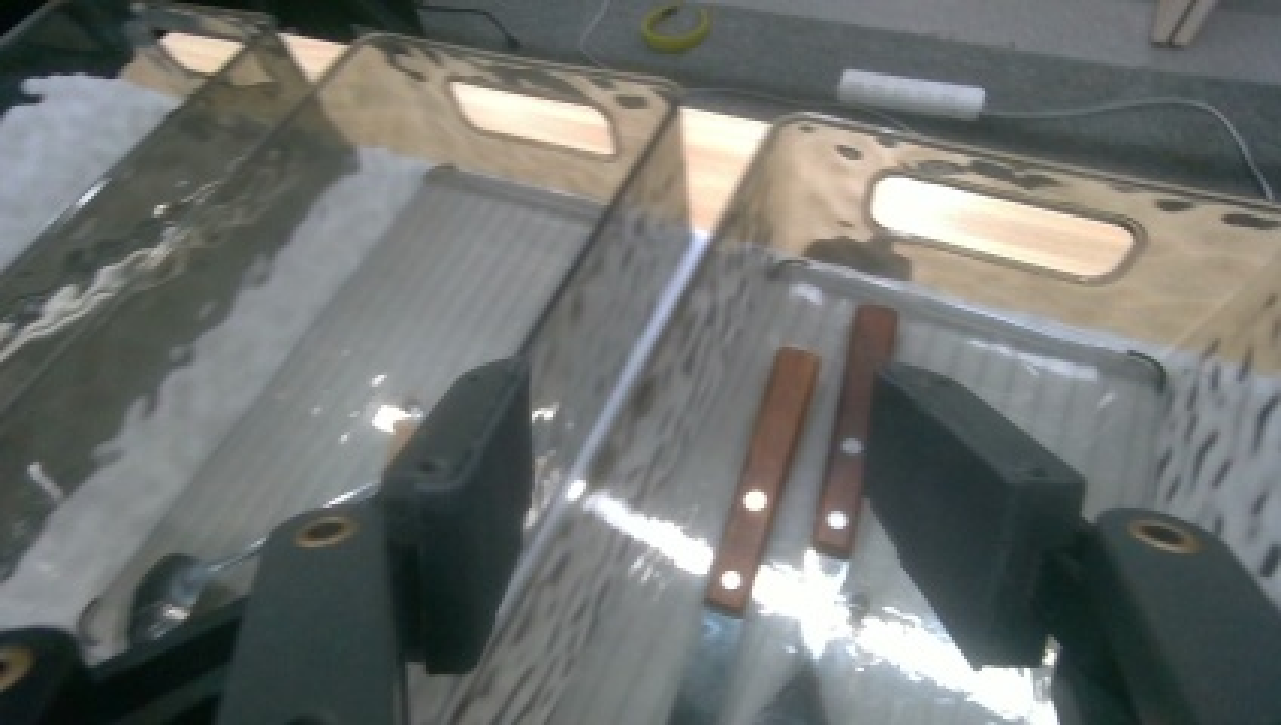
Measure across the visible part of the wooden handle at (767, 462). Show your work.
Actual size ≈ 9.6 cm
Endpoints: (724, 608), (801, 350)
Apparent size = √((801 - 724)² + (608 - 350)²) = 269 px
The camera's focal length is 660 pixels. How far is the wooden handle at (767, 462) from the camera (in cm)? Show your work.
Depth = focal length × actual size / apparent size = 660 × 9.6 / 269 = 23.6 cm
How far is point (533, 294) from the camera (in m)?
0.295
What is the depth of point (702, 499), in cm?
23.9
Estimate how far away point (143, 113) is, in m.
0.396
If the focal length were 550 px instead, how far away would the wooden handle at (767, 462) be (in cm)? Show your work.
Depth = focal length × actual size / apparent size = 550 × 9.6 / 269 = 19.6 cm
